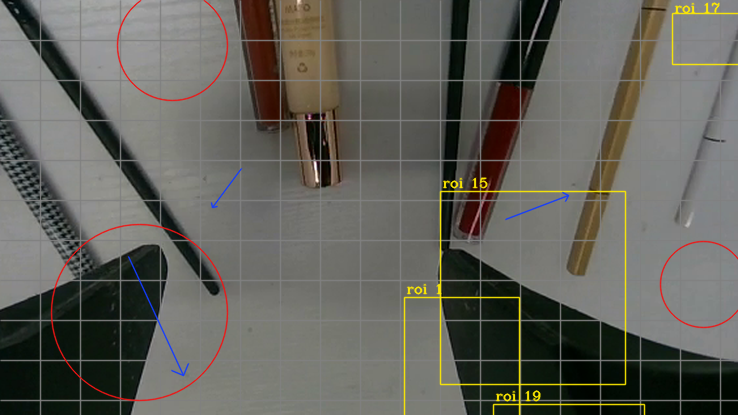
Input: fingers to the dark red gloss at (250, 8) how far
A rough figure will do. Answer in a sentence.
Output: Measured at the fingertips, my distance to the dark red gloss at (250, 8) is 87 millimeters.
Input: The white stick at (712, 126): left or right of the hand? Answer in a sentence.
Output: Compared with the jaws, the white stick at (712, 126) is off to the right.
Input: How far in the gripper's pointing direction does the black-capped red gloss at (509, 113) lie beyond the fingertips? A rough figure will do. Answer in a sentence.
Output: The forward offset of the black-capped red gloss at (509, 113) from the gripper's fingertips along the gripper's pointing direction is 66 millimeters.
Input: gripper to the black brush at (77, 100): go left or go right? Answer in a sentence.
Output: From the hand's current position, the black brush at (77, 100) is to the left.
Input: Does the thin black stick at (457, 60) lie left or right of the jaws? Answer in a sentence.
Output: In the photo, the thin black stick at (457, 60) is found to the right of the gripper.
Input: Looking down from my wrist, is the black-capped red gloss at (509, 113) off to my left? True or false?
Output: false
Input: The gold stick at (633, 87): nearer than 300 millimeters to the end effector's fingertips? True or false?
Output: true
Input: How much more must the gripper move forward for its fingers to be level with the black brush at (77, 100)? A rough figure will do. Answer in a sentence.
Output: The along-axis distance from the fingertips to the black brush at (77, 100) works out to 63 millimeters.
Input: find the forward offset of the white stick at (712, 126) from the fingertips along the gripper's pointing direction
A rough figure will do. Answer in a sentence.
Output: Projected onto the approach axis, the distance from the fingertips to the white stick at (712, 126) comes to 77 millimeters.
